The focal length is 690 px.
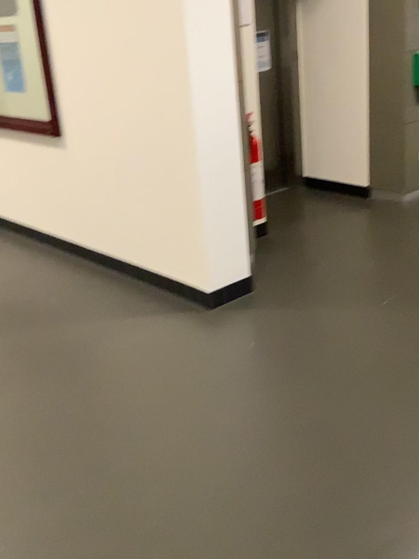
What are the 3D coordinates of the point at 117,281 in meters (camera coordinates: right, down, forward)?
(-0.54, 0.01, 4.12)

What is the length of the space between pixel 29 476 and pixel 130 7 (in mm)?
2159

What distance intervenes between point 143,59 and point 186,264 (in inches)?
41.2

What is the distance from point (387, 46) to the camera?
4.74 metres

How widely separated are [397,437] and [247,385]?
676mm

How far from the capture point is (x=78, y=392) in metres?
2.97

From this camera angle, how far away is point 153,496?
2304 millimetres

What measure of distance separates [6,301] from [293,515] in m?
2.40

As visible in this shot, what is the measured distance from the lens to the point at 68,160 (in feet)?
13.7

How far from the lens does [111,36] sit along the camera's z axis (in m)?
3.48

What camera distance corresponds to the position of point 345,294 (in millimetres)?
3715

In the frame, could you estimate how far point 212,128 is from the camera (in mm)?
3382

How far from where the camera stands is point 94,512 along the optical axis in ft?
7.41

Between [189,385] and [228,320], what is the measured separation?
0.64 metres

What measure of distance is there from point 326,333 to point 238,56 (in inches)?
75.8

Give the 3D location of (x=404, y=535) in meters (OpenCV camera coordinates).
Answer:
(0.56, 0.73, 2.04)

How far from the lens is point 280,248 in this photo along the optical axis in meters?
4.45

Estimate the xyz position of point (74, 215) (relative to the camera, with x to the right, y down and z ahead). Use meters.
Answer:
(-0.83, -0.40, 4.32)
